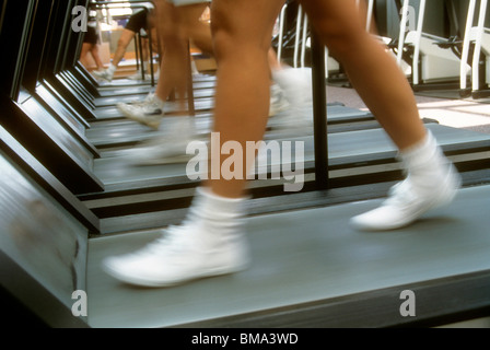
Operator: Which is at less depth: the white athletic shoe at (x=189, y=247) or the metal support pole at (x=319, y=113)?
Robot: the white athletic shoe
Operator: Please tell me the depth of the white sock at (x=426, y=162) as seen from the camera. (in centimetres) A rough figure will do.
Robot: approximately 168 centimetres
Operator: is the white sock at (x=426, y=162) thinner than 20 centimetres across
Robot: yes
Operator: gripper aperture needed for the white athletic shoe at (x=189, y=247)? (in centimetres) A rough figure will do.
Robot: approximately 10 centimetres
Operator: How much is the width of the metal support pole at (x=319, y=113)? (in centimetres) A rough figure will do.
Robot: approximately 3 centimetres
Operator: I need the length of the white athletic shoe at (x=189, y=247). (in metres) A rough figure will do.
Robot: approximately 0.25 metres
